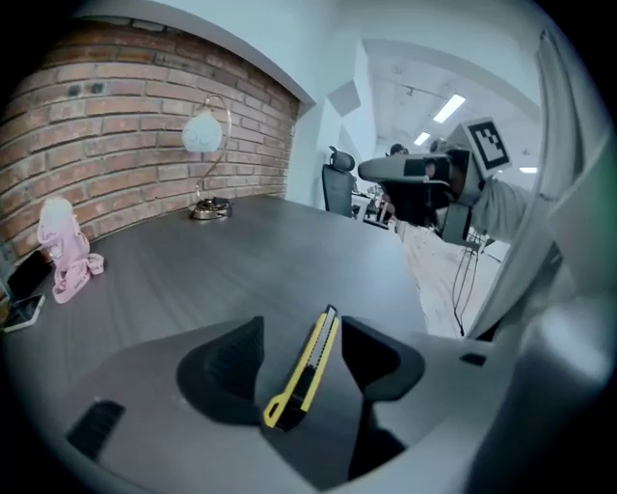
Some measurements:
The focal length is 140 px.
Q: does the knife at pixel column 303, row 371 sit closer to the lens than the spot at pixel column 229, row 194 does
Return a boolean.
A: true
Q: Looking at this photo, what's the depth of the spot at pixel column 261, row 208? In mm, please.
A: Looks like 606 mm.
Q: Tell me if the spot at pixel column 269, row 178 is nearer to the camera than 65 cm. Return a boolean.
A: false
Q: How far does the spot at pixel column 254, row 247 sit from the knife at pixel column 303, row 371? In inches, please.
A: That's roughly 10.9 in.
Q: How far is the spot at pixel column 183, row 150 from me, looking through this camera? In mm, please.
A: 376 mm or so.
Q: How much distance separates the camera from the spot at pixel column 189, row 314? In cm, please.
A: The spot at pixel column 189, row 314 sits about 16.0 cm away.
